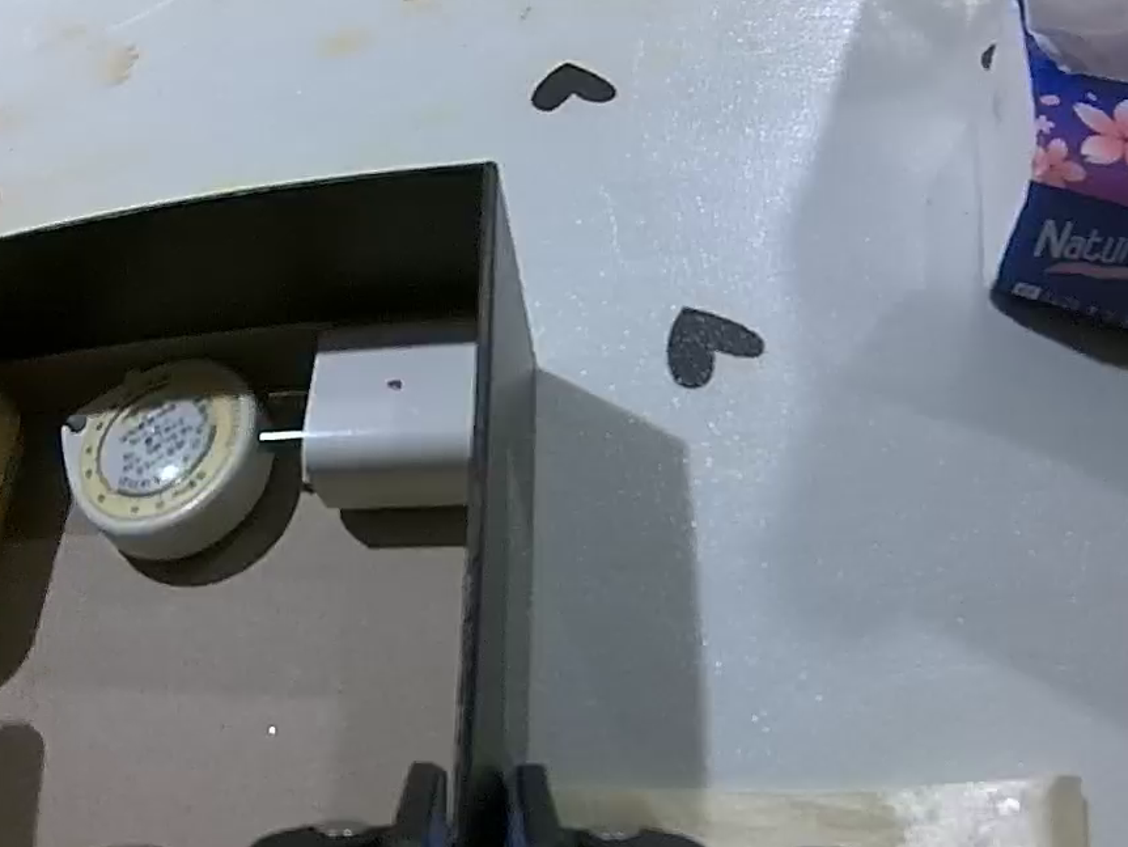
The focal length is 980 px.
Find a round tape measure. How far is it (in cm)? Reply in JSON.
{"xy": [169, 464], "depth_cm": 22.7}
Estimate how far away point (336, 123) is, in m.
0.307
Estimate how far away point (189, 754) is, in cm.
21.3
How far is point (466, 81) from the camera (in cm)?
30.7
